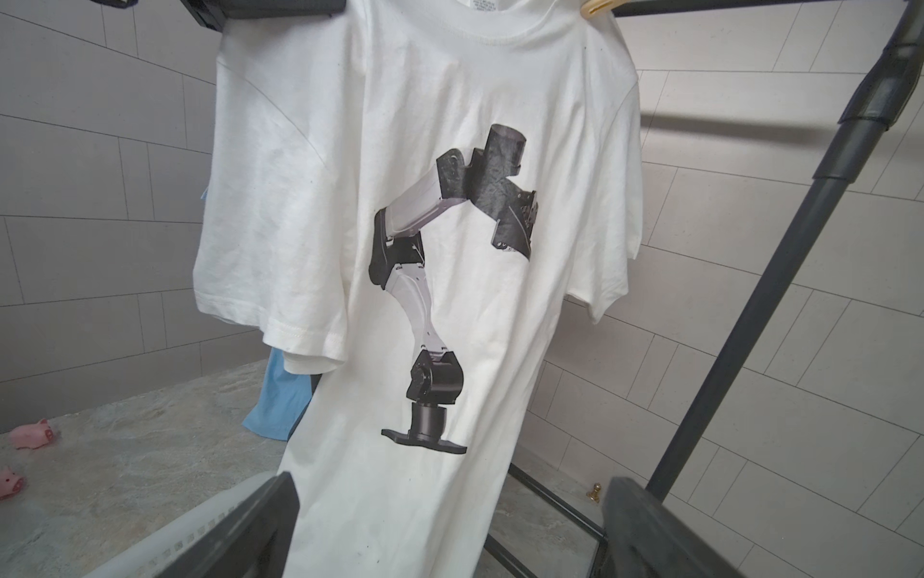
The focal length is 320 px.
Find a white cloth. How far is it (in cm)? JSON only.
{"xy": [351, 95], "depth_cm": 26.2}
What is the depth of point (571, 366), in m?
0.652
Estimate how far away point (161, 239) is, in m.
0.634
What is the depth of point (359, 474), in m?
0.363
